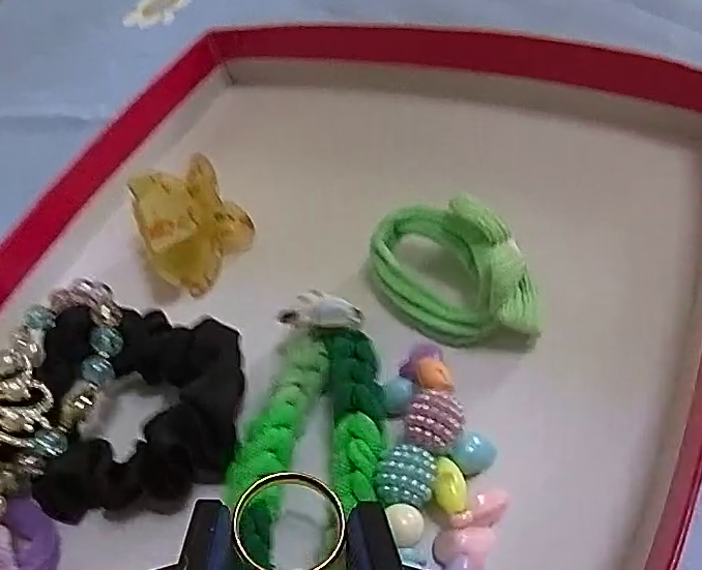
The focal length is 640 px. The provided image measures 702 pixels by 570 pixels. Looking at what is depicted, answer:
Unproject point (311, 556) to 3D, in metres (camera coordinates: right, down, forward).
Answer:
(-0.008, 0.059, 0.131)

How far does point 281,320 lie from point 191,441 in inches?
1.60

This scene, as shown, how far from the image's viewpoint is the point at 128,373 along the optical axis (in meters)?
0.16

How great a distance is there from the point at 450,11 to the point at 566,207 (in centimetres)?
13.0

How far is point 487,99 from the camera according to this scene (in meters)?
0.22

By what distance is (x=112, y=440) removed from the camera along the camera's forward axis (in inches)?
6.50

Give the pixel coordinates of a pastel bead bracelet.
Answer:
(440, 462)

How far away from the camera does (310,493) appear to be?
0.14 metres

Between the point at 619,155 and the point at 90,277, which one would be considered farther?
the point at 90,277

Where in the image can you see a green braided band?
(290,427)

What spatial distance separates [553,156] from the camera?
0.647 feet

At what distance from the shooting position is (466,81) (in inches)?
8.77

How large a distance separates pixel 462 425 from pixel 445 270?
0.05 metres

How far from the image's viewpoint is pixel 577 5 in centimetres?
24.9

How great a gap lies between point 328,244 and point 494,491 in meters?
0.09

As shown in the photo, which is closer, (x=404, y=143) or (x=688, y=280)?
(x=688, y=280)

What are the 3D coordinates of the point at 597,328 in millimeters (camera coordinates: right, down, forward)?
(64, 10, 156)

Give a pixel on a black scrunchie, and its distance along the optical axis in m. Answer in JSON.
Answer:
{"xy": [154, 421], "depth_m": 0.146}

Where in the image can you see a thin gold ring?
[287, 528]

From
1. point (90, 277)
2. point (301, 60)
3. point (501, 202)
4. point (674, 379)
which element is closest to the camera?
point (674, 379)

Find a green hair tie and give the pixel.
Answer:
[461,271]

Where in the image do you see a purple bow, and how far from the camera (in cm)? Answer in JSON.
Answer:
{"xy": [9, 566], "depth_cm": 13.1}

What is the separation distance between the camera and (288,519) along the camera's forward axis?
13.7cm
